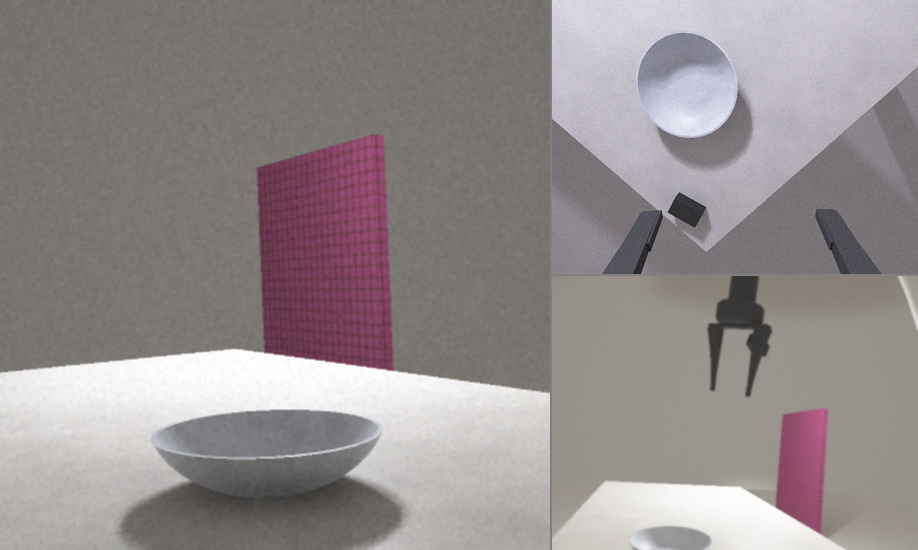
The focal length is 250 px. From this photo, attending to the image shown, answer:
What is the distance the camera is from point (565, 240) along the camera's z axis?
4.421 feet

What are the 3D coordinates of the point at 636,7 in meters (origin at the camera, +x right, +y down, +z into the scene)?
(-0.145, -0.190, 0.370)

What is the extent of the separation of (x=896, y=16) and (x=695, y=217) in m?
0.417

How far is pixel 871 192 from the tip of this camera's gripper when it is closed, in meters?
1.106

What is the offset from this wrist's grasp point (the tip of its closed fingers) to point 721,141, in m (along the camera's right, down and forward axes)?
(-0.024, -0.024, 0.306)

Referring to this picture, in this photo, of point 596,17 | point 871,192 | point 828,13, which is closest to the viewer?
point 828,13

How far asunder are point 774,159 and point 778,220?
2.677 ft

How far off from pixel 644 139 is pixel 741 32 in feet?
0.765

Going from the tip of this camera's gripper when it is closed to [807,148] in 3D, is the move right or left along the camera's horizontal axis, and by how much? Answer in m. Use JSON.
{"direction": "right", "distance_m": 0.111}

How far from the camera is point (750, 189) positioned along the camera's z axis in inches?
16.58

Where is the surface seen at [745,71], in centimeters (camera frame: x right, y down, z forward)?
(1.5, -9.7, 37.2)

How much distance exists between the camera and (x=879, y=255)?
110.3 centimetres

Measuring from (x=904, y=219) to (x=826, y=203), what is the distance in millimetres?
317

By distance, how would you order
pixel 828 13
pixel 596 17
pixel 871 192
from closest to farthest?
pixel 828 13
pixel 596 17
pixel 871 192

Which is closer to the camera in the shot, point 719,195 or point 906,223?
point 719,195

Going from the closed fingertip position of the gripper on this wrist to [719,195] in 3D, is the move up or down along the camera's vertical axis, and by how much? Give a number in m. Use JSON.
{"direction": "down", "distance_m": 0.070}

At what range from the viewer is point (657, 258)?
4.226 feet

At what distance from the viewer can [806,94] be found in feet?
1.206

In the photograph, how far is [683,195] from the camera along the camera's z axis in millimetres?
438

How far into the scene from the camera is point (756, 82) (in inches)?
14.70

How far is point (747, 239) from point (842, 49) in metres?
1.034

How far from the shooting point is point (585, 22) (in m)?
0.387

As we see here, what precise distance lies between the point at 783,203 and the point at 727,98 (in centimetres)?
84.5

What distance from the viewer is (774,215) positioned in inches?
44.33

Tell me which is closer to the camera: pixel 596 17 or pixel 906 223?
pixel 596 17

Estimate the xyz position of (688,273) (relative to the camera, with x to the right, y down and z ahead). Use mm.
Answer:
(-240, 701, 1285)
